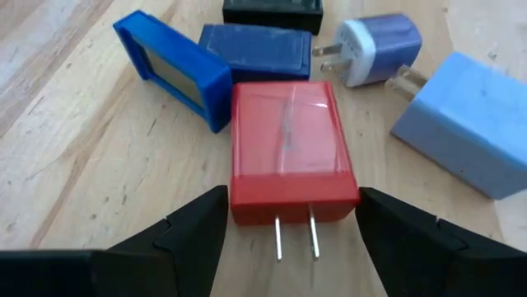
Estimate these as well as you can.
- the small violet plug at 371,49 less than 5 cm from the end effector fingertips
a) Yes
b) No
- b)
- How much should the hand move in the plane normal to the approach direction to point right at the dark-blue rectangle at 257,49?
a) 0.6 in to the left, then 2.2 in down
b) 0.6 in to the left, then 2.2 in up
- b)
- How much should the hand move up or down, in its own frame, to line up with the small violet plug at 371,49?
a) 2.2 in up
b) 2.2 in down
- a)
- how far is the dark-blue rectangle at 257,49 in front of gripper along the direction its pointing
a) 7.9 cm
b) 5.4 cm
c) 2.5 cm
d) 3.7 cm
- b)
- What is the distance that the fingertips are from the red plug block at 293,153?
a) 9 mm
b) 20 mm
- b)
